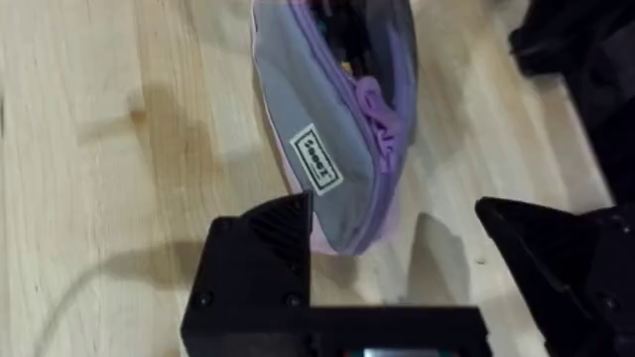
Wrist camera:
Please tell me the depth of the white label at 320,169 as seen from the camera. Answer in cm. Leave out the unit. 21.4
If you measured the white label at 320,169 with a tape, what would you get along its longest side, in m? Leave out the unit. 0.039
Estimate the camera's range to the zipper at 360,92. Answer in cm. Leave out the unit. 18.1
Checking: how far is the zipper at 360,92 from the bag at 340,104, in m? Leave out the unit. 0.012
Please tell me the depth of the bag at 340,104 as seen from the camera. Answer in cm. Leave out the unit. 18.7
